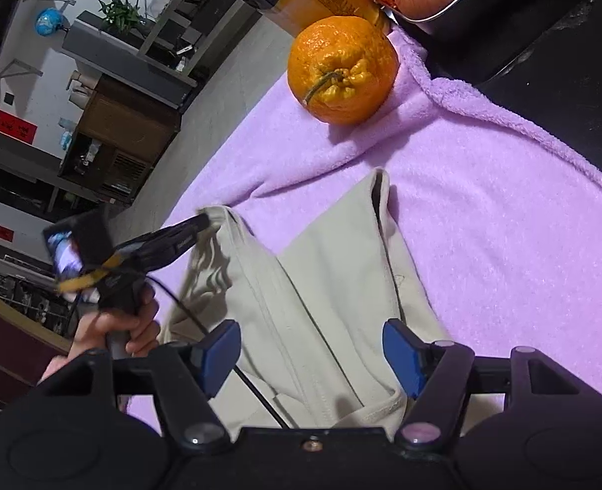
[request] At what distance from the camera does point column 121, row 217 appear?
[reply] about 107.3 in
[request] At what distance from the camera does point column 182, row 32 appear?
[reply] about 75.1 in
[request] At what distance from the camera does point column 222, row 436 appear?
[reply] about 2.2 in
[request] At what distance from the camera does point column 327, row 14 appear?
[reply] about 11.6 in
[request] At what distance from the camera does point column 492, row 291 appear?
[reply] about 7.5 in
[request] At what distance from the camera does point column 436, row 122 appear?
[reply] about 10.1 in
